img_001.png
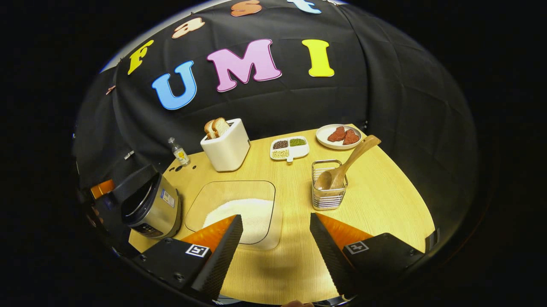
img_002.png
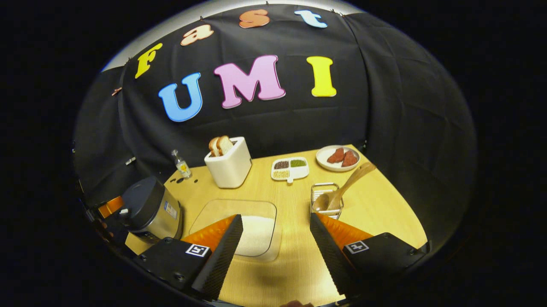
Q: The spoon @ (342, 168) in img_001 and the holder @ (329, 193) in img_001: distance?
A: 6.7 centimetres
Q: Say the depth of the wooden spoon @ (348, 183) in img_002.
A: 25.6 centimetres
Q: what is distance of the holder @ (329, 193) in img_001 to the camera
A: 26.8 centimetres
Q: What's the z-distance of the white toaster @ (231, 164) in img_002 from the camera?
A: 50.2 centimetres
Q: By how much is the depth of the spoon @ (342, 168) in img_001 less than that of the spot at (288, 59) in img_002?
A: 31.6 centimetres
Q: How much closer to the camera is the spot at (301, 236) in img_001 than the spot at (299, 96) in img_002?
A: 44.0 centimetres
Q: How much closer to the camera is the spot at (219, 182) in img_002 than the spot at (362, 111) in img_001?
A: 24.8 centimetres
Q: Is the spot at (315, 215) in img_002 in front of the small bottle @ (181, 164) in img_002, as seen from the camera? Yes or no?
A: yes
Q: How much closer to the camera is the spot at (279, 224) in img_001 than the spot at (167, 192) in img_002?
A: 8.8 centimetres
